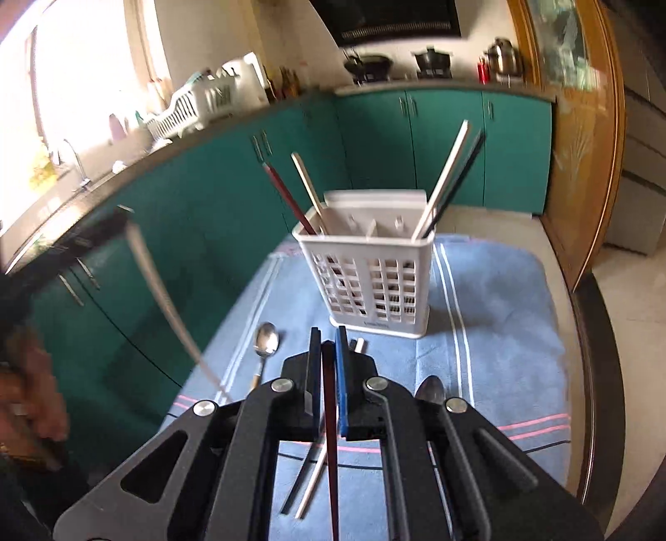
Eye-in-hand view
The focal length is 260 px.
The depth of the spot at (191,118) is 67.7 cm.
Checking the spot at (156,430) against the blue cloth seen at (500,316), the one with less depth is the blue cloth seen at (500,316).
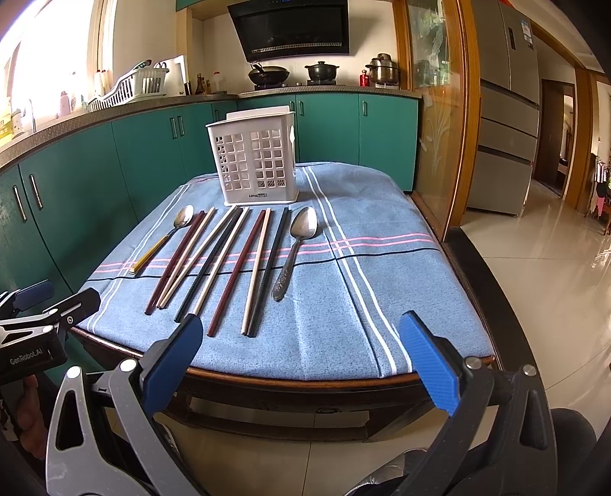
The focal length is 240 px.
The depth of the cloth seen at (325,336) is 18.4 cm.
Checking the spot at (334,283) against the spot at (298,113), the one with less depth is the spot at (334,283).
